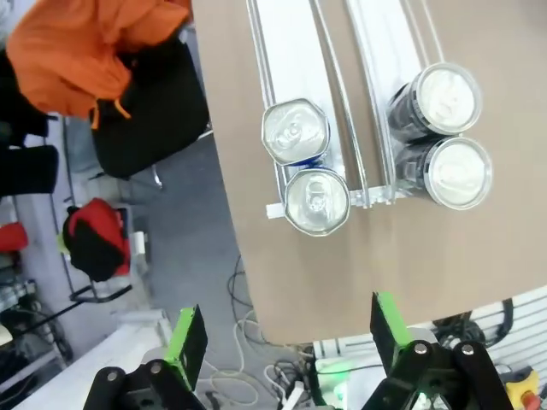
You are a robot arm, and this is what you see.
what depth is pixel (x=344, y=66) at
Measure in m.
0.341 m
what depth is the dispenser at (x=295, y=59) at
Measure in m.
0.348 m
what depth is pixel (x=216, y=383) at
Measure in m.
1.519 m
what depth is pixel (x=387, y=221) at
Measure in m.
0.361 m
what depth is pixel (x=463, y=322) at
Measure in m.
0.461 m
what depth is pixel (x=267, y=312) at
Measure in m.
0.408 m
